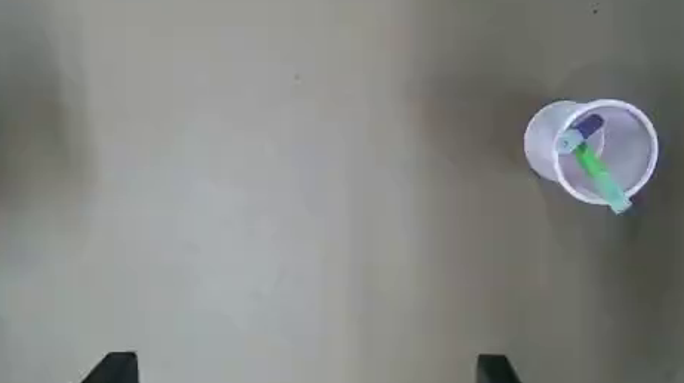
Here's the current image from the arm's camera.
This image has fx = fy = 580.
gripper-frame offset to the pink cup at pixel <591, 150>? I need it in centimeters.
22.8 cm to the right / 2.8 cm up / 37.4 cm forward
